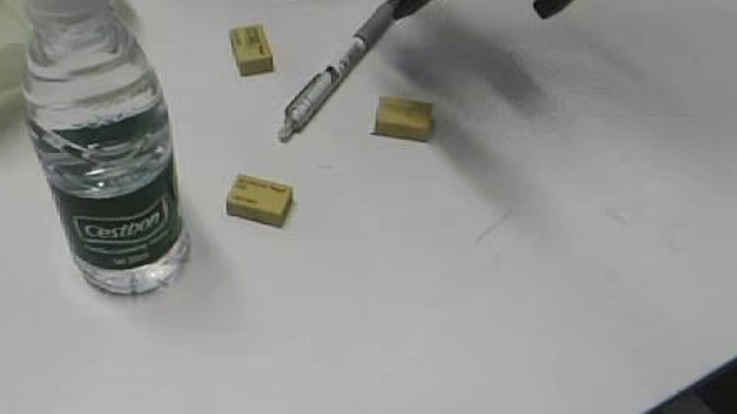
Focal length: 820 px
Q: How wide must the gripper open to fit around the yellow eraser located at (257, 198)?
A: 2.3 cm
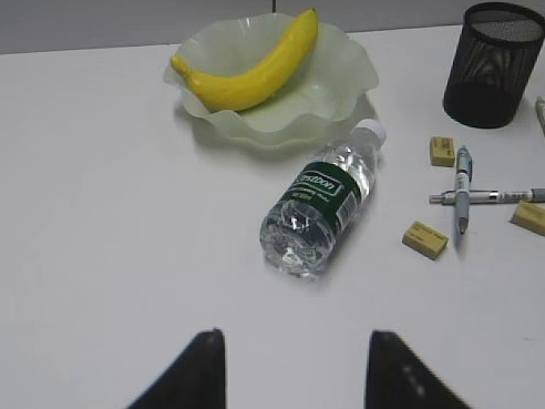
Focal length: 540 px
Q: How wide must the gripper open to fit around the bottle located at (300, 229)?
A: 5.7 cm
